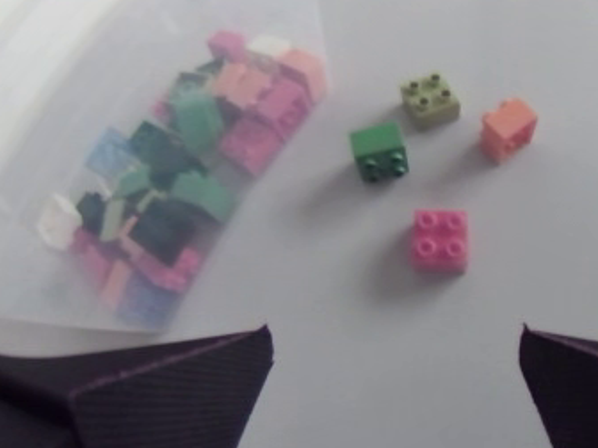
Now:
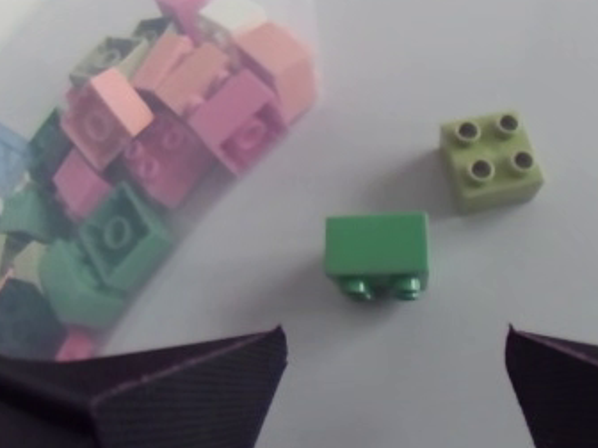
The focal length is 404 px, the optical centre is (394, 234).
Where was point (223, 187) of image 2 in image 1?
[276, 150]
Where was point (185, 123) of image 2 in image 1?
[249, 115]
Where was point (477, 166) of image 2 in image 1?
[422, 102]
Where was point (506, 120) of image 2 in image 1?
[434, 76]
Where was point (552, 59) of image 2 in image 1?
[461, 43]
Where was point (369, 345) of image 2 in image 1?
[381, 209]
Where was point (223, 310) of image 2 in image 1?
[290, 212]
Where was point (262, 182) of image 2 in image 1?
[302, 140]
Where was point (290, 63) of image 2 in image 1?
[311, 69]
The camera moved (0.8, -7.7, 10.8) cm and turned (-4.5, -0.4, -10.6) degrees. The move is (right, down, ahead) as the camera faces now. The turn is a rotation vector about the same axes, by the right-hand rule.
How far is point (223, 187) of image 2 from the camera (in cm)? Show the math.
In image 1: (276, 150)
Lens distortion: too large to triangulate
Depth ≈ 16.4 cm
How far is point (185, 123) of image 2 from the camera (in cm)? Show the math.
In image 1: (249, 115)
Lens distortion: too large to triangulate
Depth ≈ 14.0 cm
